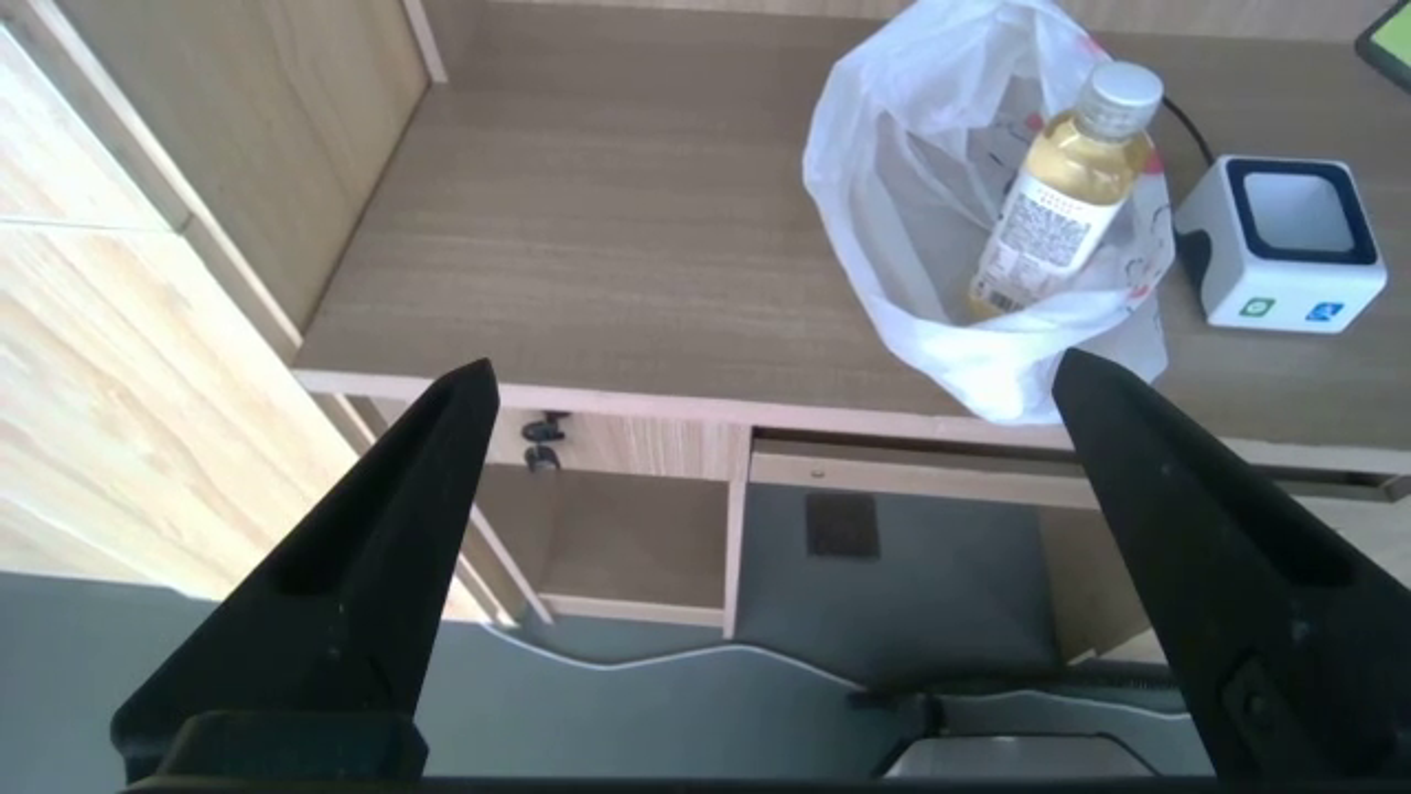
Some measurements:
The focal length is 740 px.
<question>In the actual world, the bag @ (x=942, y=91) is how far from the cap @ (x=1118, y=98)? Answer in centimetres.</question>
<answer>23.9</answer>
<question>Give your best guess for how wide the cap @ (x=1118, y=98) is. Answer in centimetres.</question>
<answer>3.8</answer>
